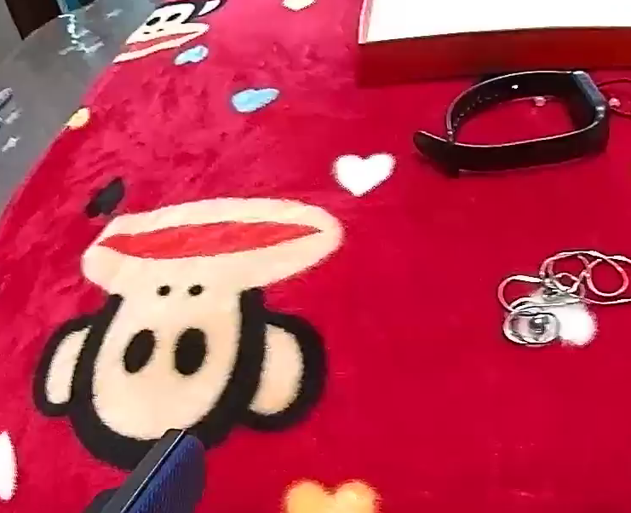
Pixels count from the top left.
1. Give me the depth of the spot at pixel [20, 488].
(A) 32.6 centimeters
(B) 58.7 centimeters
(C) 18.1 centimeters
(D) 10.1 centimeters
C
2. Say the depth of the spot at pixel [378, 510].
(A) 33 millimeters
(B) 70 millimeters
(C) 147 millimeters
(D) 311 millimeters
C
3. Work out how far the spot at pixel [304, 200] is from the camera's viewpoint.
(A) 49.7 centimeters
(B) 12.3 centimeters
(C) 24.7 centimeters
C
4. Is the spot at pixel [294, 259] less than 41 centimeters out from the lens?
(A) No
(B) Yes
B
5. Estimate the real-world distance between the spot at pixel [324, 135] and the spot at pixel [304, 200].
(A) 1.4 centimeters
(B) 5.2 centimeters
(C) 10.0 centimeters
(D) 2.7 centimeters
B
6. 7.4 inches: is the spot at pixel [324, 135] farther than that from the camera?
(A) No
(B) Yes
B
